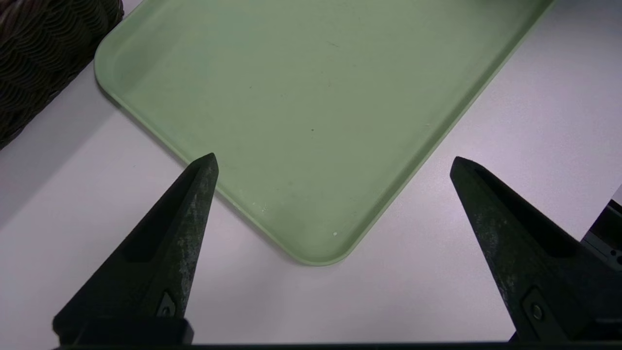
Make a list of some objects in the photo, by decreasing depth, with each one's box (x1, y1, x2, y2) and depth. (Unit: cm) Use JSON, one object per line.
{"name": "green tray", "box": [95, 0, 551, 265], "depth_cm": 26.5}
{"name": "dark brown wicker basket", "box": [0, 0, 123, 149], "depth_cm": 21.2}

